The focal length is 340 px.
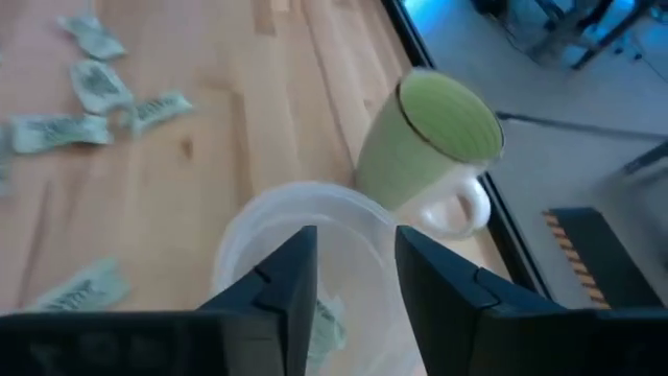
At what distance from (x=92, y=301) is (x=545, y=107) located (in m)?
2.945

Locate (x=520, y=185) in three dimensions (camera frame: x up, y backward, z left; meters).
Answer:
(0.003, -1.833, -1.018)

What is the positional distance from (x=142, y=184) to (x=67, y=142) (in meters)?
0.055

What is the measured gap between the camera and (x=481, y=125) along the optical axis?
0.844ft

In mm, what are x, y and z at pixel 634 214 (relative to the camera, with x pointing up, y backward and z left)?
(-177, -2078, -1863)

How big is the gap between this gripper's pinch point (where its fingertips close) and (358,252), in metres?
0.100

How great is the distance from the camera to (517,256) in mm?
310

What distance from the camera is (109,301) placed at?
7.42 inches

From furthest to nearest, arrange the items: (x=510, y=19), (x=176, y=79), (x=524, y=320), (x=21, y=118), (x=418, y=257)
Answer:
1. (x=510, y=19)
2. (x=176, y=79)
3. (x=21, y=118)
4. (x=418, y=257)
5. (x=524, y=320)

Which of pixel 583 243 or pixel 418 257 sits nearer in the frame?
pixel 418 257

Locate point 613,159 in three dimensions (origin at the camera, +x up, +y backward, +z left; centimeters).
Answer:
(18.9, -239.8, -200.1)

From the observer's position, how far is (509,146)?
79.24 inches

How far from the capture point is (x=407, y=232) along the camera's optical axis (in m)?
0.104

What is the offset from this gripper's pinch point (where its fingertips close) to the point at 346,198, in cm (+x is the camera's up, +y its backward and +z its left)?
(1.1, -7.9, 0.3)

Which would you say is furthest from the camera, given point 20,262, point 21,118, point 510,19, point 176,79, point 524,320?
point 510,19

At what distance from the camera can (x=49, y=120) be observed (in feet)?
0.758

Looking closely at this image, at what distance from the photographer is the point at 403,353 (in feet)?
0.786

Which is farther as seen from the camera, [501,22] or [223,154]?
[501,22]

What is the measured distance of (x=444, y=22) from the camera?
2.718 meters

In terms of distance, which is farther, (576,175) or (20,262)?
(576,175)

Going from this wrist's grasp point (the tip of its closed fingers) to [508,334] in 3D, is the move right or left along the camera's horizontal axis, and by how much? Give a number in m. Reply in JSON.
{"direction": "right", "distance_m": 0.018}

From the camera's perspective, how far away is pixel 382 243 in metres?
0.193

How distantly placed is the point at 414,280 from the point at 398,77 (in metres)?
0.376

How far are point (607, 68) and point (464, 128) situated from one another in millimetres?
4277

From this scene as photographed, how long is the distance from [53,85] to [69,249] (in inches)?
5.41

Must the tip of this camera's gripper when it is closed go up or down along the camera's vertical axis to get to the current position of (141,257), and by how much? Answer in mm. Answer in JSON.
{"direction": "down", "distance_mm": 27}

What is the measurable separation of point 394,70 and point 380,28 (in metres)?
0.089
